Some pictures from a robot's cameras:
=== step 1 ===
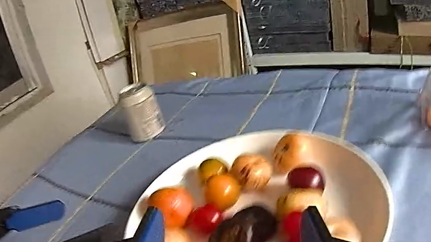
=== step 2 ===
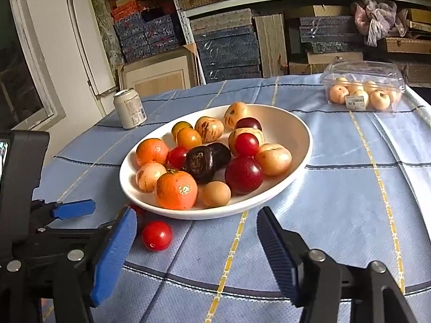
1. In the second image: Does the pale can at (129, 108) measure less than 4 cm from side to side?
no
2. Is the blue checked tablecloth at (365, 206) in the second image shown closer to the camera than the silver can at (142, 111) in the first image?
yes
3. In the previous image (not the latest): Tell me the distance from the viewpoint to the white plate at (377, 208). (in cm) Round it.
about 26 cm
